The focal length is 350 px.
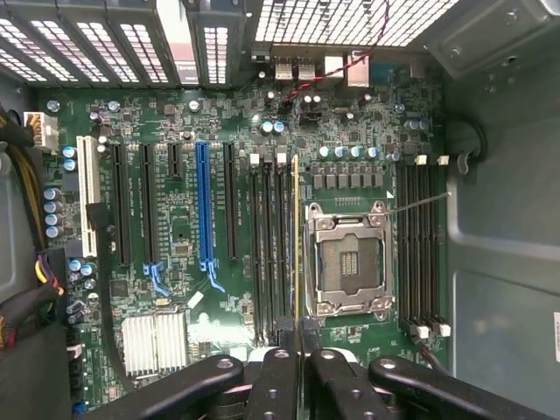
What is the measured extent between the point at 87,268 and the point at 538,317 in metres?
0.309

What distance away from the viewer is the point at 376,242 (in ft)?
0.950

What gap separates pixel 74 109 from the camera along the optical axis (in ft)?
0.825

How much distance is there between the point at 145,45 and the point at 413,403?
8.11 inches

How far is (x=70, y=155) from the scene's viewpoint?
0.801ft

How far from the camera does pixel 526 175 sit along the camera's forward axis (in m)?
0.227

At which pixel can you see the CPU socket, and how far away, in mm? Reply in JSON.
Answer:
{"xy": [347, 262], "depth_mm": 286}

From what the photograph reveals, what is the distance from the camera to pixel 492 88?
0.246 m

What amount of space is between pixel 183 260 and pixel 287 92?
156mm

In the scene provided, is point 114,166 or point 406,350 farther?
point 406,350

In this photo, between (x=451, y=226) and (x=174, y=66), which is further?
(x=451, y=226)

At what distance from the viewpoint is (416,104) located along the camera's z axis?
11.62 inches

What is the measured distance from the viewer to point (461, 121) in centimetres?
27.8

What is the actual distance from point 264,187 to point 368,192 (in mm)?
88

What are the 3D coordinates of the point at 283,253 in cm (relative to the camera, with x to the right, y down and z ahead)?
(0.4, 3.1, 27.7)

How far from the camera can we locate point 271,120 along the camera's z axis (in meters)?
0.275

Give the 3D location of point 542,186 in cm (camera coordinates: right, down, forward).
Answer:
(16.6, -1.7, 21.4)

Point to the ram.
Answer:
(296, 236)

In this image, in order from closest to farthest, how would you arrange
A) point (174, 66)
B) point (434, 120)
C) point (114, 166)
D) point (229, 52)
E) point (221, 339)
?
point (229, 52), point (174, 66), point (114, 166), point (221, 339), point (434, 120)
